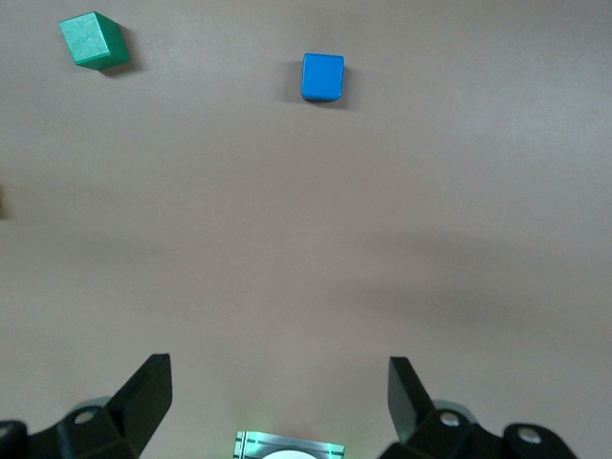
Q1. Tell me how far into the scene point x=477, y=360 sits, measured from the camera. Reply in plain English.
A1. The distance between the lens and point x=477, y=360 is 61.0 centimeters.

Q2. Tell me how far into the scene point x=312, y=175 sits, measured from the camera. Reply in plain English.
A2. The distance between the lens and point x=312, y=175 is 53.2 centimeters.

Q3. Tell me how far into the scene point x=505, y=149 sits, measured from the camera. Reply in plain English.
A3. The distance between the lens and point x=505, y=149 is 51.8 centimeters.

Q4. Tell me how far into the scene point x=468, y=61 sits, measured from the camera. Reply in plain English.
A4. The distance between the lens and point x=468, y=61 is 48.8 centimeters.

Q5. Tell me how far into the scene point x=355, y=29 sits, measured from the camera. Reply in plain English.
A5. The distance between the lens and point x=355, y=29 is 47.9 centimeters.

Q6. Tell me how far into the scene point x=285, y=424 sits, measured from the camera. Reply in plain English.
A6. The distance between the lens and point x=285, y=424 is 65.3 centimeters.

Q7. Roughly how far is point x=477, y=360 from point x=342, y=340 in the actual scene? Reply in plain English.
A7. The actual distance between point x=477, y=360 and point x=342, y=340 is close to 22.7 centimeters.

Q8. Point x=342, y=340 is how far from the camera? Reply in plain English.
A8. The camera depth at point x=342, y=340 is 60.5 centimeters.

